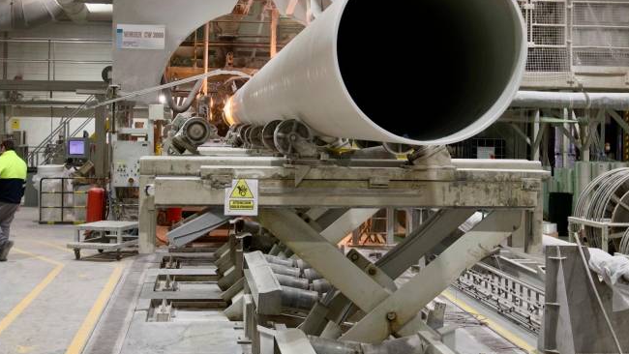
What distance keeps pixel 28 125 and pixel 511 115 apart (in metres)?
15.8

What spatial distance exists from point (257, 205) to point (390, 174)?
732 millimetres

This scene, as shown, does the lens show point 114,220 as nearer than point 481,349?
No

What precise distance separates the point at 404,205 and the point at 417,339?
83cm

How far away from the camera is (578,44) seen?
12542 millimetres

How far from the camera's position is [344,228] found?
6207mm

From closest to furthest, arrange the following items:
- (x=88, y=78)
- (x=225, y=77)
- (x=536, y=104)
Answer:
(x=536, y=104)
(x=225, y=77)
(x=88, y=78)

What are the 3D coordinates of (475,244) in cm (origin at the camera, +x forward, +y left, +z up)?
(430, -94, -39)

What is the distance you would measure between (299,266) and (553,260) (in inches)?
100

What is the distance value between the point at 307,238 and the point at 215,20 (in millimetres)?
13259

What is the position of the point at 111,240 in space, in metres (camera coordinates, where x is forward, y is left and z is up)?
(11.93, 3.30, -1.03)

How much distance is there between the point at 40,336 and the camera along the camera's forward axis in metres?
6.66

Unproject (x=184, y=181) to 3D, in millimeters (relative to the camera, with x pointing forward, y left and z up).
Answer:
(3890, 691, -23)

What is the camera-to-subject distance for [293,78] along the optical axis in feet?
12.7

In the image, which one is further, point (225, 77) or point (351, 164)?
point (225, 77)

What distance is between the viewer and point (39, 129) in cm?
2437

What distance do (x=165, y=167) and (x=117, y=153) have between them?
785 cm

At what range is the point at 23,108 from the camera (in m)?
24.2

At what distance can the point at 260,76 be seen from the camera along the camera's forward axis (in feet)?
18.1

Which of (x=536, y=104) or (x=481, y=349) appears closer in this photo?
(x=481, y=349)

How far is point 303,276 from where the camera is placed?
693 cm

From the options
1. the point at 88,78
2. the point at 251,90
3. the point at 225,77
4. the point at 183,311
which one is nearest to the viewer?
the point at 251,90

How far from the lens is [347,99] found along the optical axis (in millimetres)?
3020
